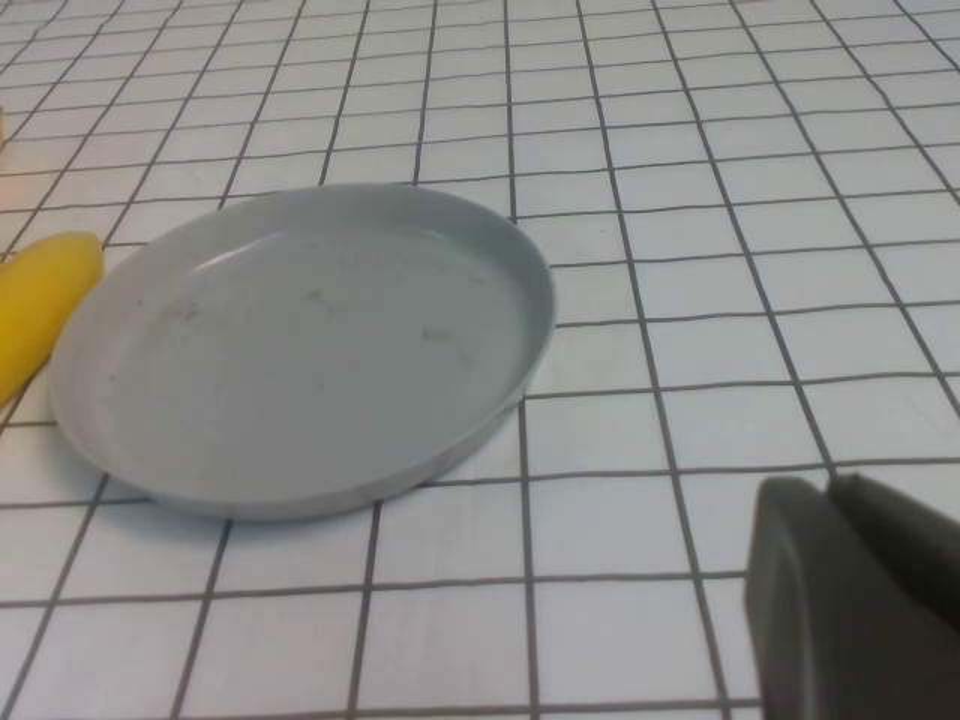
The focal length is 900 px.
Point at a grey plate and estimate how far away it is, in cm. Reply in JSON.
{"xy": [300, 345], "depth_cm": 33.9}
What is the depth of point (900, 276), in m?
0.347
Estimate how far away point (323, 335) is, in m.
0.342
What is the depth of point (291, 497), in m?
0.266
